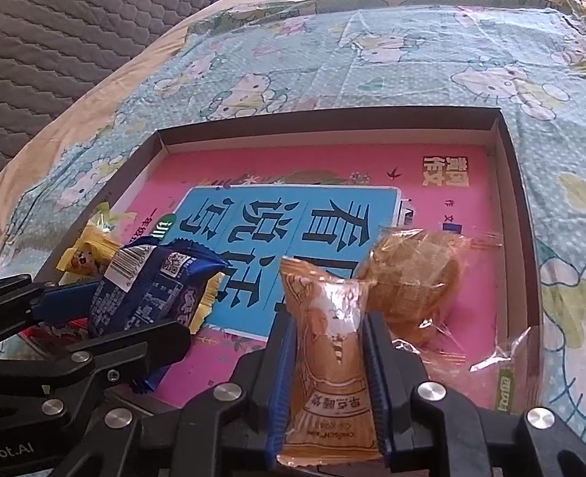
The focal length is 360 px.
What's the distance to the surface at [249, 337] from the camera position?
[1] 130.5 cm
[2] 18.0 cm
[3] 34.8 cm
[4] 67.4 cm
[2]
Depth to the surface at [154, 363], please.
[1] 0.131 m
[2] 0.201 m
[1]
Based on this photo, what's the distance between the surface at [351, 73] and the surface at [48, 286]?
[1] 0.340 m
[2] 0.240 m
[1]
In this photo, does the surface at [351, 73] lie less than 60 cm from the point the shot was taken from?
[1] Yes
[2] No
[1]
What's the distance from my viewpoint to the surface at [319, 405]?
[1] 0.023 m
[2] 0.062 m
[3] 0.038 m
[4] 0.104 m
[4]
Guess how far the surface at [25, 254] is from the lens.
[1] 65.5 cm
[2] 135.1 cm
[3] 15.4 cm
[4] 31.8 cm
[4]
